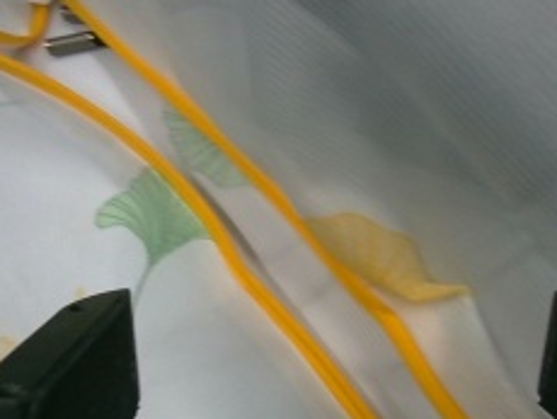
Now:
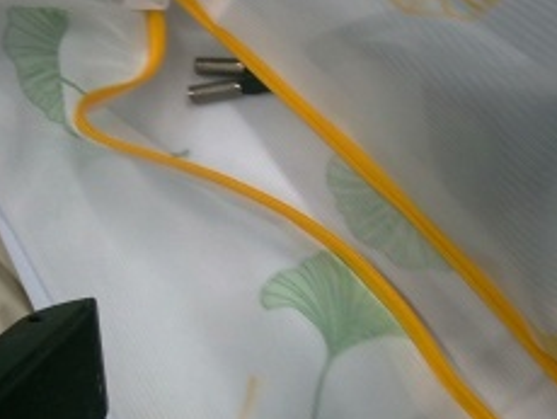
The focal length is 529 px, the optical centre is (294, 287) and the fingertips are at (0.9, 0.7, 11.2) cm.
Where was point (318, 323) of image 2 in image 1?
[142, 236]
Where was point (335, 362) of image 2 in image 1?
[153, 270]
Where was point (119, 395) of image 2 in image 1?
out of view
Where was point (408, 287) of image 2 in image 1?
[225, 202]
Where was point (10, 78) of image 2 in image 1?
out of view
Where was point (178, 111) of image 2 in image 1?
[39, 63]
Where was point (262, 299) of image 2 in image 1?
[97, 220]
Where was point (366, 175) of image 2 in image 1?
[188, 114]
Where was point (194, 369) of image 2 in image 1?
[29, 284]
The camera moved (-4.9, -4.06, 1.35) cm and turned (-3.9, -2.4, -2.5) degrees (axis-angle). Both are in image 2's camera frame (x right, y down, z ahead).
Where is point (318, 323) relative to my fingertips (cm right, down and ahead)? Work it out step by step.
In image 1: (142, 236)
Lens distortion: small
Corrected for the turn = (142, 236) rotated by (3.9, 2.4, 2.5) degrees = (168, 194)
Disparity in x = 168 - 318 = -150 px
Pixels from centre = 168 - 294 = -126 px
Depth = (focal length * move right - pixels from centre * move ahead) / disparity = (529 * (-4.9) - (-126) * 1.35) / (-150) = (-2592.1 - (-170.1)) / (-150) = -2422 / (-150) = 16.1 cm
Right of the camera = (x - centre x) * depth / focal length = (318 - 294) * 16.1 / 529 = 0.7 cm
Down from the camera = (y - centre y) * depth / focal length = (323 - 287) * 16.1 / 529 = 1.1 cm
Offset = (right, down, depth) - fingertips = (0.7, 1.1, 16.1) - (0.9, 0.7, 11.2) = (-0.2, 0.4, 4.9) cm
Between the fingers? no
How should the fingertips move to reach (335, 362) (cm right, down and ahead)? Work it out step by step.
In image 1: (153, 270)
Lens distortion: small
Corrected for the turn = (153, 270) rotated by (3.9, 2.4, 2.5) degrees = (178, 229)
Disparity in x = 178 - 335 = -157 px
Pixels from centre = 178 - 294 = -116 px
Depth = (focal length * move right - pixels from centre * move ahead) / disparity = (529 * (-4.9) - (-116) * 1.35) / (-157) = (-2592.1 - (-156.6)) / (-157) = -2435.5 / (-157) = 15.5 cm
Right of the camera = (x - centre x) * depth / focal length = (335 - 294) * 15.5 / 529 = 1.2 cm
Down from the camera = (y - centre y) * depth / focal length = (362 - 287) * 15.5 / 529 = 2.2 cm
Offset = (right, down, depth) - fingertips = (1.2, 2.2, 15.5) - (0.9, 0.7, 11.2) = (0.3, 1.5, 4.3) cm
Between the fingers? no
